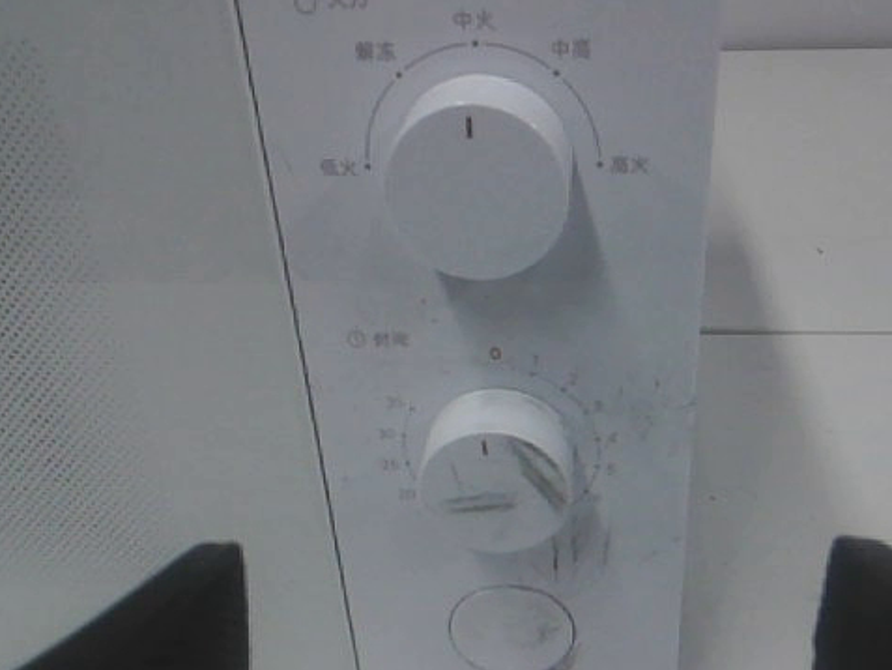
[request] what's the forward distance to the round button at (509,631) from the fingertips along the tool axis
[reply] Roughly 11.7 cm.
